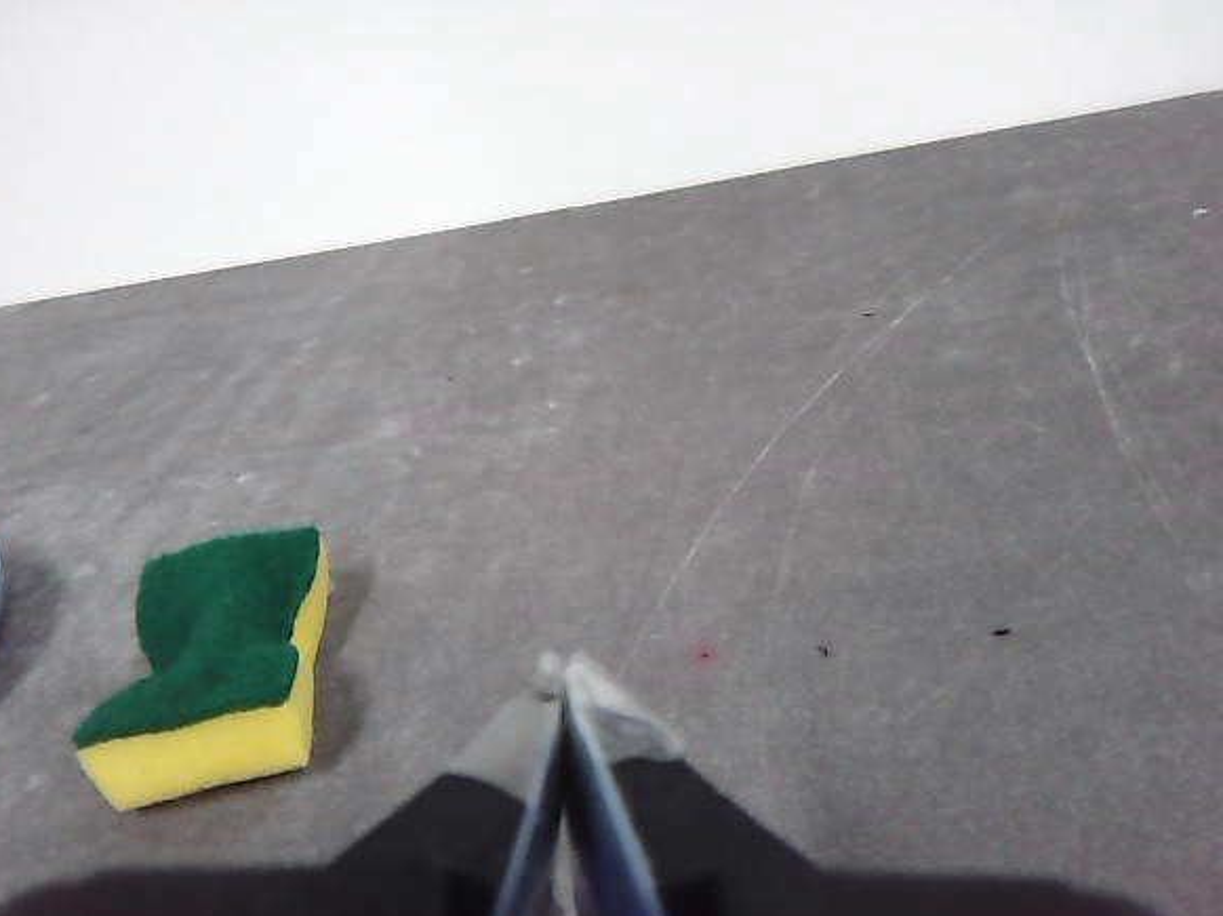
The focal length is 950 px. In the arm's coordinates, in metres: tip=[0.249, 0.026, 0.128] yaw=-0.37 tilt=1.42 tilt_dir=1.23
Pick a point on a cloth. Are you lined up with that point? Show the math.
Cloth: pixel (224, 662)
Going straight down, the gripper lands: below the image
Offset right in the image ~ -0.121 m
Offset up in the image ~ 0.130 m
Image right, in the arm's axes = (cos(yaw), sin(yaw)) = (cos(-0.37), sin(-0.37)) = (0.932, -0.362)
Image up, in the arm's axes = (-sin(yaw), cos(yaw)) = (0.362, 0.932)
Move = offset right * image right + offset up * image up = -0.121 * (0.932, -0.362) + 0.130 * (0.362, 0.932) = (-0.066, 0.165) m
Goal = tip + move = (0.249, 0.026) + (-0.066, 0.165) = (0.183, 0.191) m
Distance to move = sqrt((-0.066)**2 + 0.165**2) = 0.178 m
Lined up (within 0.02 m)? 0.178 >= 0.02, so no
